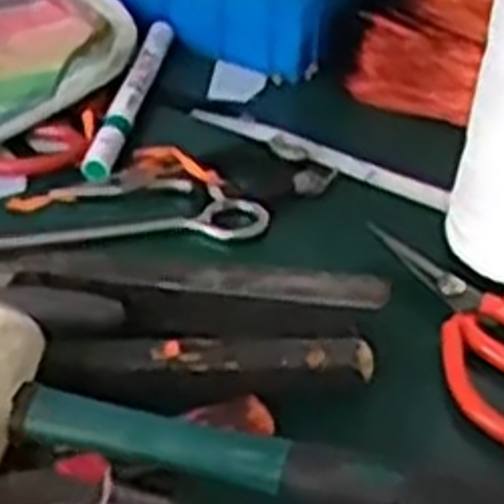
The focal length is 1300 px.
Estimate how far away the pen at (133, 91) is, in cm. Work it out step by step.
Opposite edges: (168, 23), (88, 182)
Real size parallel to the image plane ≈ 9.5 cm
Apparent size = √((168 − 88)² + (182 − 23)²) = 178 px
Distance from the camera = focal length × real size / apparent size = 1300 × 9.5 / 178 = 69.4 cm
